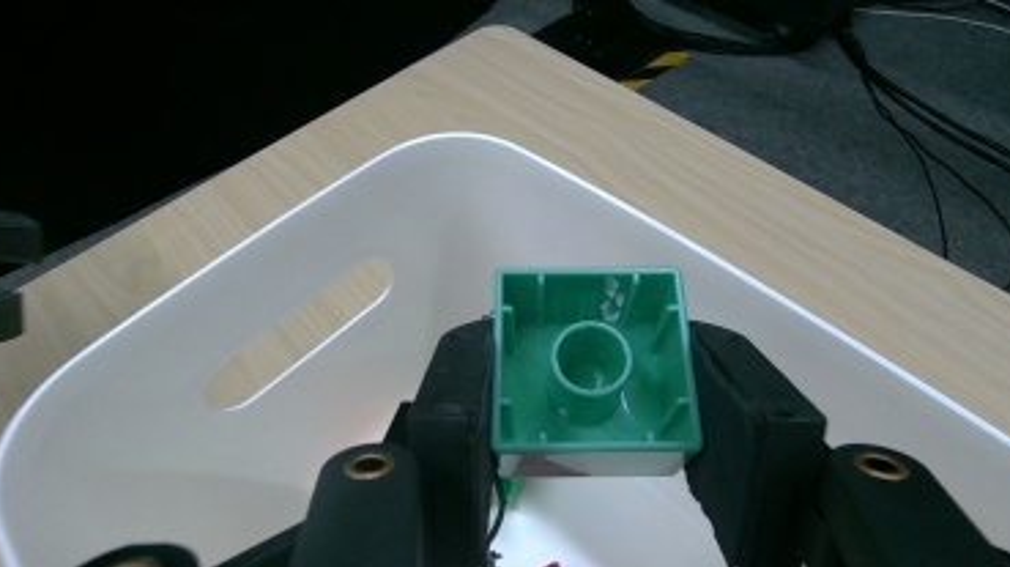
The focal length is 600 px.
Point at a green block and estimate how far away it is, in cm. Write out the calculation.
Pixel: (595, 398)
Endpoints: (596, 269), (596, 472)
Apparent size = 472 - 269 = 203 px
Real size: about 3.3 cm
Depth = focal length * real size / apparent size = 600 * 3.3 / 203 = 9.8 cm
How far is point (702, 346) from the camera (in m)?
0.093
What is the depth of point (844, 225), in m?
0.375
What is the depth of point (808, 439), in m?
0.071
